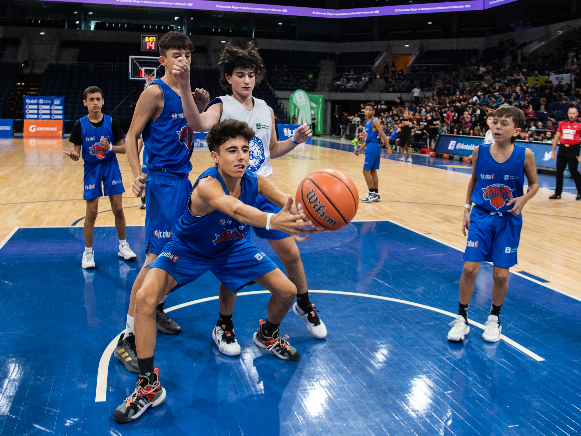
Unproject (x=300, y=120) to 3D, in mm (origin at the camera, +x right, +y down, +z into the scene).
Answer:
(503, -5026, 25781)

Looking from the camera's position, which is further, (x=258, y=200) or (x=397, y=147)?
(x=397, y=147)

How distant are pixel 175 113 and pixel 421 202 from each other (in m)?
6.50

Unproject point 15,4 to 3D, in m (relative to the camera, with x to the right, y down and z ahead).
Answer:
(-16.90, -13.10, 30.81)

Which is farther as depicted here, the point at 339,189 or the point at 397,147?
the point at 397,147

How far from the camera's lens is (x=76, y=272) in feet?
15.9

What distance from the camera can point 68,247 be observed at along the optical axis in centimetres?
569

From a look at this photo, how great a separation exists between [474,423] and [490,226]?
4.85 ft

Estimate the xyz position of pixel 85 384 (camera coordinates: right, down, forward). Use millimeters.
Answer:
(-1178, 954, 2882)

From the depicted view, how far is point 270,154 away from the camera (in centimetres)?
366

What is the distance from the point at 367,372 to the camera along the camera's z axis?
310 cm

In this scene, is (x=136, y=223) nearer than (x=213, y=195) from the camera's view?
No

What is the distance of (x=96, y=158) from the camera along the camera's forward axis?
5.03 m

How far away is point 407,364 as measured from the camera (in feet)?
10.5

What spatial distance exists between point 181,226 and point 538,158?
43.7 feet

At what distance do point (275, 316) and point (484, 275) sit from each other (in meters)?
2.74

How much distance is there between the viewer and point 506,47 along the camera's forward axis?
1078 inches

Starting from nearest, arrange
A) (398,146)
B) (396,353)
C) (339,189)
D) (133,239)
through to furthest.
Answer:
(339,189) < (396,353) < (133,239) < (398,146)

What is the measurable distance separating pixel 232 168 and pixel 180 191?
86cm

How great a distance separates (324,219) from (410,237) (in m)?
4.47

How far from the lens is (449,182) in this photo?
11.6 meters

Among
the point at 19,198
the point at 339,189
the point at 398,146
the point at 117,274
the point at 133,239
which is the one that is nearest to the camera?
the point at 339,189

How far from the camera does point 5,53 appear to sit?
1140 inches
